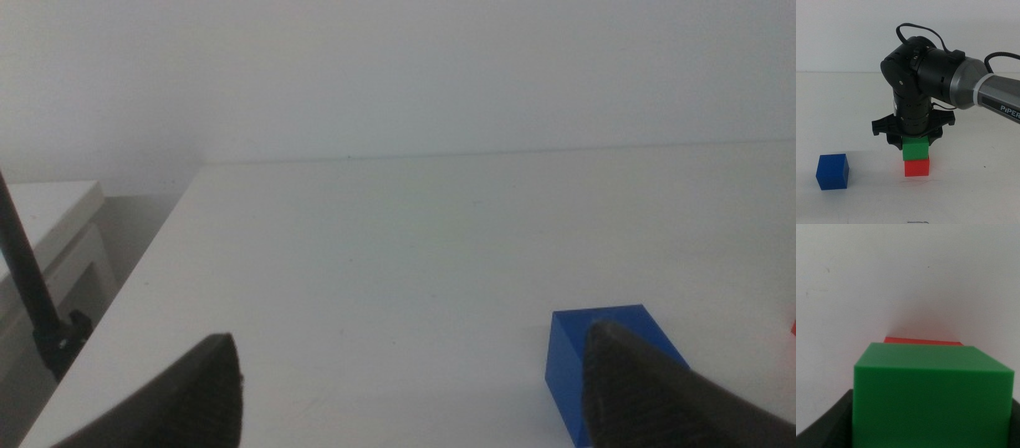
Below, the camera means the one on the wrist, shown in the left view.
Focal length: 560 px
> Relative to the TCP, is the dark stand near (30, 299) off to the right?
no
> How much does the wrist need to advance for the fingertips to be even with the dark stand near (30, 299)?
0.277m or so.
